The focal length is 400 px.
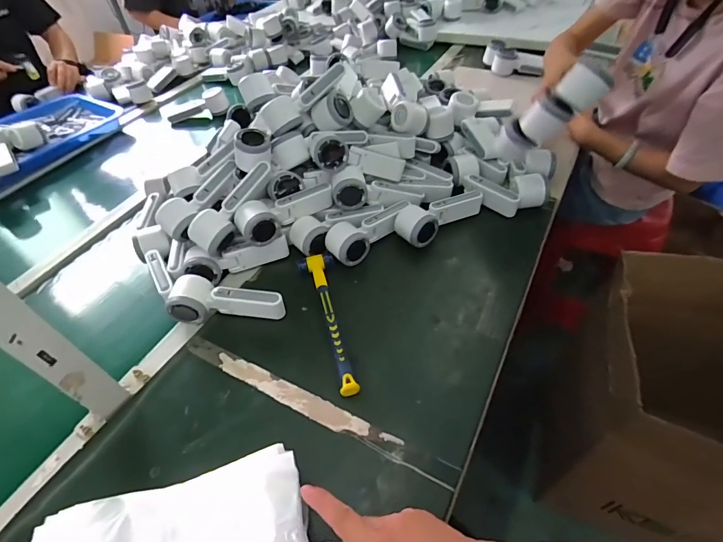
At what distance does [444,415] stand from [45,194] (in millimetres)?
1035

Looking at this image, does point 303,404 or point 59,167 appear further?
point 59,167

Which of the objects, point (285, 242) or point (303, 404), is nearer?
point (303, 404)

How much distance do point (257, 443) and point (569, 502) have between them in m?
0.986

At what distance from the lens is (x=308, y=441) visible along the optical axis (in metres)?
0.470

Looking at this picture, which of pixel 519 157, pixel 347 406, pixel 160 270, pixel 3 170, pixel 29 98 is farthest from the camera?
pixel 29 98

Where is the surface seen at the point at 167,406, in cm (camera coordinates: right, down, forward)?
(-24.6, 17.2, 50.5)

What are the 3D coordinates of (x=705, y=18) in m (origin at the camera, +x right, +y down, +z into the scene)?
(0.555, -0.407, 0.643)

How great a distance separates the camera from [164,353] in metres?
0.568

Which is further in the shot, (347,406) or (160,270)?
(160,270)

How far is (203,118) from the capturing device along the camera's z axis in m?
1.085

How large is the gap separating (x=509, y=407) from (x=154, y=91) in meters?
1.417

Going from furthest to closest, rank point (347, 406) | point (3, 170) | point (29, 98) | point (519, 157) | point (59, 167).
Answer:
point (29, 98)
point (59, 167)
point (3, 170)
point (519, 157)
point (347, 406)

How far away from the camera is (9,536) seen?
0.413m

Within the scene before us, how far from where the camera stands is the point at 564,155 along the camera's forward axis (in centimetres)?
78.6

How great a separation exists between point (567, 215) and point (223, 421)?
3.303ft

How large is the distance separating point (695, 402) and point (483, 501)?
2.360 ft

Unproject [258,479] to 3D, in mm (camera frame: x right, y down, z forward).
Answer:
(-106, 214, 408)

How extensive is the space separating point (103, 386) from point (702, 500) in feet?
3.078

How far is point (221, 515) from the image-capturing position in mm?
380

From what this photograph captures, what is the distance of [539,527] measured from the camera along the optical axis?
97.1 centimetres

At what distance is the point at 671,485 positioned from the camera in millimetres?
682

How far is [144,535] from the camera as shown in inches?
14.40
